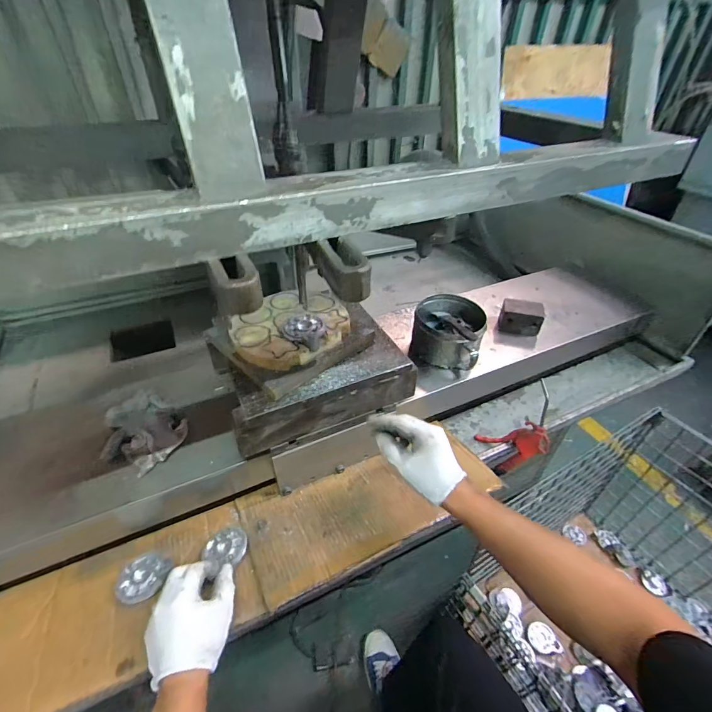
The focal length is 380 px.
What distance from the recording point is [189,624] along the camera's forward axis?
1.386 ft

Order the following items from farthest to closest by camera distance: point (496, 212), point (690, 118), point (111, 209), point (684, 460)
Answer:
point (690, 118) → point (496, 212) → point (684, 460) → point (111, 209)

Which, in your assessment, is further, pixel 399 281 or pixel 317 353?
pixel 399 281

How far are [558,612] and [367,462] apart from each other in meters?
0.337

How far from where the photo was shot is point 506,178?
0.369 meters

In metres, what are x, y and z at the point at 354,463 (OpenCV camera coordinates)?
(-0.003, 0.188, 0.659)

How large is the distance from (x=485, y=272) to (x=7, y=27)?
1214 mm

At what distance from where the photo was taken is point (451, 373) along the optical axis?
0.710 meters

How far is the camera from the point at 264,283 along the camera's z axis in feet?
3.364

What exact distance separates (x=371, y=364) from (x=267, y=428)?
17.4 cm

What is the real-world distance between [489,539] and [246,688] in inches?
40.59

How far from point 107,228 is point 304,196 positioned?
0.137 metres

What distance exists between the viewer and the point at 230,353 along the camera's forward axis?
55.7 cm

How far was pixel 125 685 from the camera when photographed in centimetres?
42.4

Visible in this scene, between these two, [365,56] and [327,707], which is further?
[365,56]

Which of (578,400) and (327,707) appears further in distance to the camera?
(327,707)

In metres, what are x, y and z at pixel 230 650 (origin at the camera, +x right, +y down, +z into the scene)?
(-0.358, 0.838, 1.076)

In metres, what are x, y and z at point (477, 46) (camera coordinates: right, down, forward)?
(0.105, -0.268, 0.327)

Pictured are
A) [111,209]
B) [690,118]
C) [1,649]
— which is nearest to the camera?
[111,209]

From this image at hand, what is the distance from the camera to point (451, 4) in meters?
0.311

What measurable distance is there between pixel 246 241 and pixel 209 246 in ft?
0.092

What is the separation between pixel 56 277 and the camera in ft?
0.824

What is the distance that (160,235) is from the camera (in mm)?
263
